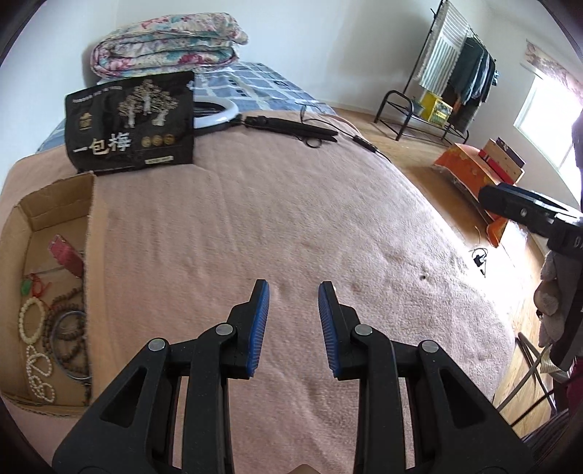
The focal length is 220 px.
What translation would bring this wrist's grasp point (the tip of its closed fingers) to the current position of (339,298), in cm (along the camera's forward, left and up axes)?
(10.9, -5.3, -4.1)

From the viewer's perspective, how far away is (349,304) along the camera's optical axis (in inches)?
9.30

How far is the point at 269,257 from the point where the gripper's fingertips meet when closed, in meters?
0.125

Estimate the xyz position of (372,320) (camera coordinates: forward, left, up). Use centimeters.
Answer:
(22.8, -9.1, -10.3)

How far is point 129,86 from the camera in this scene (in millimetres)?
212

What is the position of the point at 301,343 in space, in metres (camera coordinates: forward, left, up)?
(0.196, -0.010, -0.109)

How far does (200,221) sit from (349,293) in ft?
0.651

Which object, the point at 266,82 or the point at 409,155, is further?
the point at 409,155

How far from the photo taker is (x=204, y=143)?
1.245 ft

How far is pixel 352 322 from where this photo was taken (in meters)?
0.085

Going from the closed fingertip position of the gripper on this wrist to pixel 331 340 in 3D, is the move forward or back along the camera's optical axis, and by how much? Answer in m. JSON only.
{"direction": "back", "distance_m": 0.051}

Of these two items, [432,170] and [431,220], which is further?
[432,170]

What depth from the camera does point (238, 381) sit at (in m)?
0.159

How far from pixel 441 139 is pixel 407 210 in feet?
9.630

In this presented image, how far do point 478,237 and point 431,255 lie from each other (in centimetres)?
116.0

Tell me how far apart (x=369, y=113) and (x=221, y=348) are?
2402 millimetres

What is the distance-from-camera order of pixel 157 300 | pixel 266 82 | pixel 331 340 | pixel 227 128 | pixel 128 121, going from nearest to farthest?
pixel 331 340, pixel 157 300, pixel 128 121, pixel 227 128, pixel 266 82

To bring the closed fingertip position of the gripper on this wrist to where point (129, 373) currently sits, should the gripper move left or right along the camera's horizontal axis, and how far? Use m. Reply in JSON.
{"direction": "left", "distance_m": 0.054}

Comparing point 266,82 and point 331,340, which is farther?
point 266,82

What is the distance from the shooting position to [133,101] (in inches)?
9.05

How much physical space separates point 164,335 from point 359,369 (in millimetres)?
180

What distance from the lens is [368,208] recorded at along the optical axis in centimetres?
35.5

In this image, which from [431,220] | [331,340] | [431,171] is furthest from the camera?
[431,171]

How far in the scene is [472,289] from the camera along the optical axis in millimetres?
297

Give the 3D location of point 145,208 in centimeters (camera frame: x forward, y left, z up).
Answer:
(25.2, 19.4, 2.8)

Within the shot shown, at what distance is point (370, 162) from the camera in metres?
0.474

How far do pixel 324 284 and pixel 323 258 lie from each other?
0.514ft
